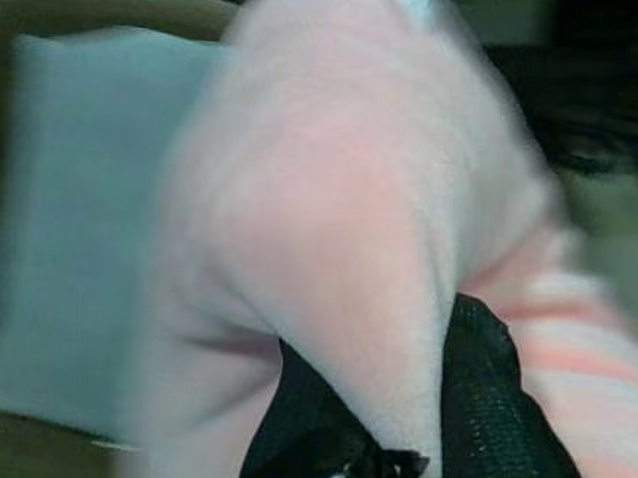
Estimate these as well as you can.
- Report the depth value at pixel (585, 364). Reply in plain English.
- The camera sees pixel (585, 364) at a depth of 5.1 in.
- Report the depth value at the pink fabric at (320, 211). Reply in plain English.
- The camera sees the pink fabric at (320, 211) at a depth of 3.0 in.
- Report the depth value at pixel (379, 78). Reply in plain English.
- The camera sees pixel (379, 78) at a depth of 4.9 in.
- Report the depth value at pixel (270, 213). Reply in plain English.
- The camera sees pixel (270, 213) at a depth of 3.1 in.
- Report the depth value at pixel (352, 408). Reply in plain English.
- The camera sees pixel (352, 408) at a depth of 2.4 in.
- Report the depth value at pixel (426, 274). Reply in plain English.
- The camera sees pixel (426, 274) at a depth of 2.7 in.
